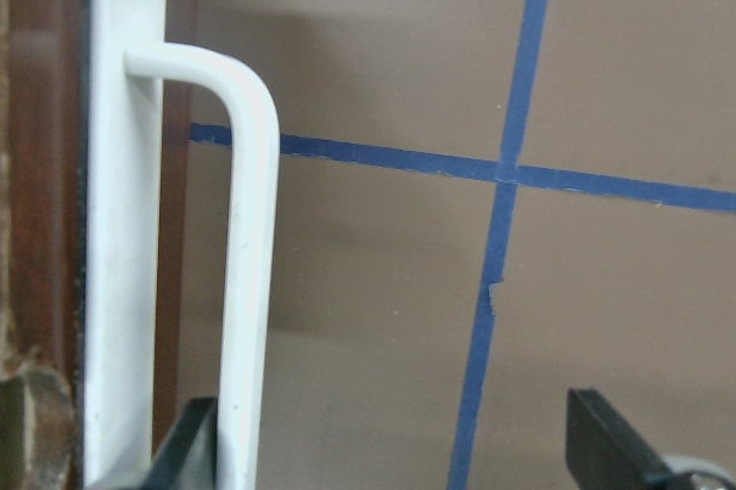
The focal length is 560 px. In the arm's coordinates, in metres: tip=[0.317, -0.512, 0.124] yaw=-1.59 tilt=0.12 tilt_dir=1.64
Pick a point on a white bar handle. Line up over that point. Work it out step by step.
White bar handle: pixel (131, 58)
Spot straight below the gripper: (403, 288)
Gap right in the picture ≈ -0.060 m
Gap up in the picture ≈ 0.095 m
Picture right, in the arm's axes = (cos(yaw), sin(yaw)) = (cos(-1.59), sin(-1.59)) = (-0.019, -1.000)
Picture up, in the arm's axes = (-sin(yaw), cos(yaw)) = (1.000, -0.019)
Move = gap right * picture right + gap up * picture up = -0.060 * (-0.019, -1.000) + 0.095 * (1.000, -0.019) = (0.096, 0.058) m
Goal = tip + move = (0.317, -0.512) + (0.096, 0.058) = (0.413, -0.454) m
Length of the move = sqrt(0.096^2 + 0.058^2) = 0.112 m
Lined up to begin with (within 0.02 m)? 0.112 >= 0.02, so no
